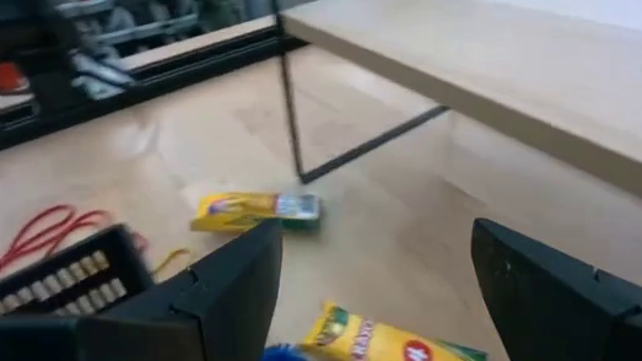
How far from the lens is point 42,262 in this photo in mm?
243

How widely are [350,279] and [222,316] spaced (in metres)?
0.212

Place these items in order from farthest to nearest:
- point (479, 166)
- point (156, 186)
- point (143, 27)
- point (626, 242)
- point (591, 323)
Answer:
1. point (143, 27)
2. point (156, 186)
3. point (479, 166)
4. point (626, 242)
5. point (591, 323)

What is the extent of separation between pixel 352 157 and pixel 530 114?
0.239 metres

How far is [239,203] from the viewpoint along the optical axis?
0.987 feet

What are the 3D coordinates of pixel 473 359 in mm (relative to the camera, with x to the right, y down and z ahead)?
(79, 92, 205)

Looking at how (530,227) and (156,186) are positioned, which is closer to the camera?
(530,227)

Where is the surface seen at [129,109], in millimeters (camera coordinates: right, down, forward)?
(-240, -89, 504)

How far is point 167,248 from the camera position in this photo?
1.028 feet

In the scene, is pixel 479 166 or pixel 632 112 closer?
pixel 632 112

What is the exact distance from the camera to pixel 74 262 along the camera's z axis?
0.250 meters

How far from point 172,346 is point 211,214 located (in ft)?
0.830

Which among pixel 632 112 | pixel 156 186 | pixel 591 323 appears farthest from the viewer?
pixel 156 186

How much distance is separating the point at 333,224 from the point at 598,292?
10.01 inches

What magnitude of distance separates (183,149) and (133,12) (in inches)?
69.54

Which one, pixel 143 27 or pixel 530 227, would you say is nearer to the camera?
pixel 530 227

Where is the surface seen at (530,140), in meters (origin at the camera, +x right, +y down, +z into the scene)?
(0.080, -0.015, 0.146)

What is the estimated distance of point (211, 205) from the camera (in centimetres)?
30.2

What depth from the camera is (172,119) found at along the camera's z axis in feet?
1.543

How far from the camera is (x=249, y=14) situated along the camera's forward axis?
8.168ft

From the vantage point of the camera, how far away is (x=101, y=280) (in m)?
0.264

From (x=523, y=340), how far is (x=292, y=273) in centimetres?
21.3

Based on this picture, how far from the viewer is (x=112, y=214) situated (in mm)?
351
